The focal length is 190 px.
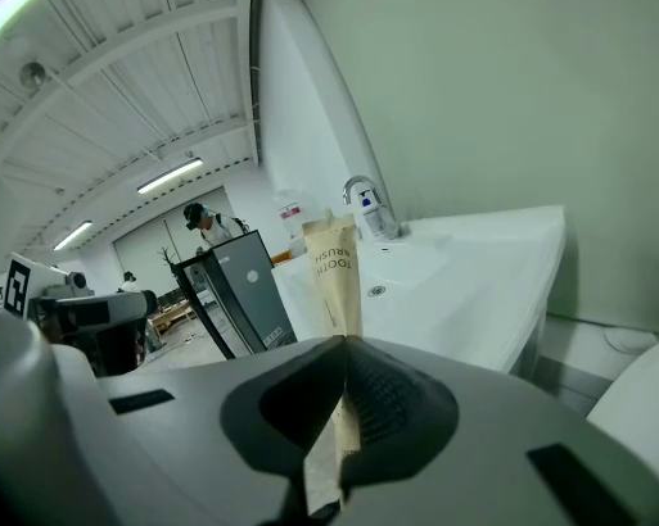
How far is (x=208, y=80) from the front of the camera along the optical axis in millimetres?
1399

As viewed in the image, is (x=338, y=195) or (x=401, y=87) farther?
(x=338, y=195)

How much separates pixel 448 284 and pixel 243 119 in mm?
3288

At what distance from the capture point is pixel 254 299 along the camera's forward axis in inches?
51.65

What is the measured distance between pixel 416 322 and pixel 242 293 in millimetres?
1207

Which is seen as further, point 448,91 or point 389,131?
point 389,131

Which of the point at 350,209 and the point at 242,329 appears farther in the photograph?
the point at 242,329

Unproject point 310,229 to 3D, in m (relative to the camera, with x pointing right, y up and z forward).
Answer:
(-0.012, 0.021, 0.122)

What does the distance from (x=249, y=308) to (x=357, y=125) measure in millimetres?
1286

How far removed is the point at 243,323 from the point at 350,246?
4.776 ft

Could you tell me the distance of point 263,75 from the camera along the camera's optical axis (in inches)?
52.36

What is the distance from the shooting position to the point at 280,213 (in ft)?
5.786

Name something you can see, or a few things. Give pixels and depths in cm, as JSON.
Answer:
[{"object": "flat beige toothbrush packet", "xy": [334, 275], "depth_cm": 11.5}]

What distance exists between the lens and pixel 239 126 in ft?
7.642

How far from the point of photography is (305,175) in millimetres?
1492

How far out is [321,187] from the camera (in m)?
1.278

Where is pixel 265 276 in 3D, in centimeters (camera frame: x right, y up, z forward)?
(-46.0, -10.1, 138.1)

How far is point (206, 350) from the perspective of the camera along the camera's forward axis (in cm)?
218.2
